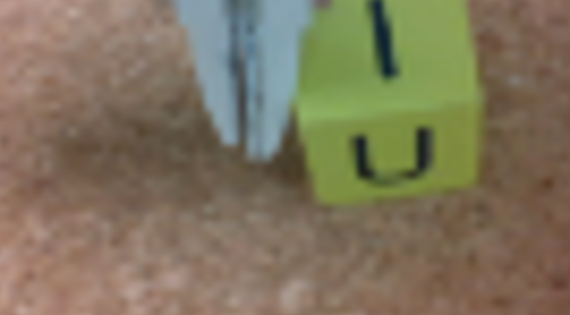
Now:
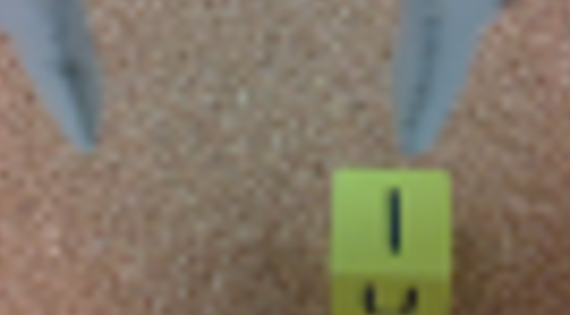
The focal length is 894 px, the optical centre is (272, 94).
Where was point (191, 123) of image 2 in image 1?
out of view
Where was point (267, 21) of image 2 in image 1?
out of view
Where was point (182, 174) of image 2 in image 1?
out of view
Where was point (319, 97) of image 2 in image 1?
out of view
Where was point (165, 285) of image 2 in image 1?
out of view
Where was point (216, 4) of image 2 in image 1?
out of view
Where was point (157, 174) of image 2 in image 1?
out of view
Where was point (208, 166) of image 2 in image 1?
out of view
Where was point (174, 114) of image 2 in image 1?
out of view
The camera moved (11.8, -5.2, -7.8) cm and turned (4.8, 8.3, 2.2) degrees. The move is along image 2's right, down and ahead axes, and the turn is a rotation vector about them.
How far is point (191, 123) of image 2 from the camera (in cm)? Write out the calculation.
In image 1: out of view, so can't triangulate
Depth ~ 32.0 cm
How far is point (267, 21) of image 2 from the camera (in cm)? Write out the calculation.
In image 1: out of view, so can't triangulate
Depth ~ 34.6 cm
